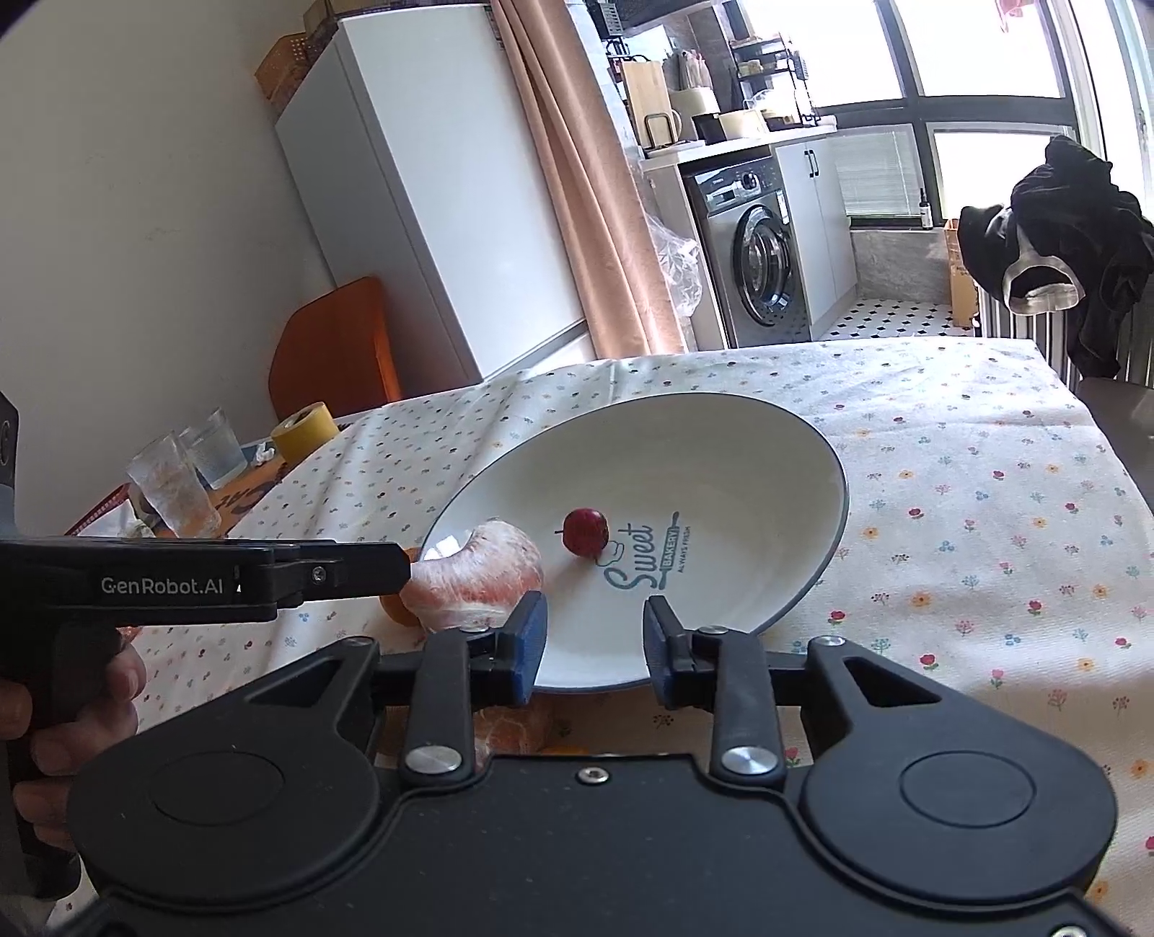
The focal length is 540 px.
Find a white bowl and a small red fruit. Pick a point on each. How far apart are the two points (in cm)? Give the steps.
White bowl: at (723, 499), depth ≈ 27.5 cm
Small red fruit: at (586, 528), depth ≈ 26.4 cm
Gap across the image ≈ 7.2 cm
Depth gap = 27.5 - 26.4 = 1.1 cm
Distance = √(gap across the image² + depth gap²) = √(7.2² + 1.1²) = 7.3 cm
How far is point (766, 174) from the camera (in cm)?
166.3
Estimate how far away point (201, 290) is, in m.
1.037
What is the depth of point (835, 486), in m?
0.212
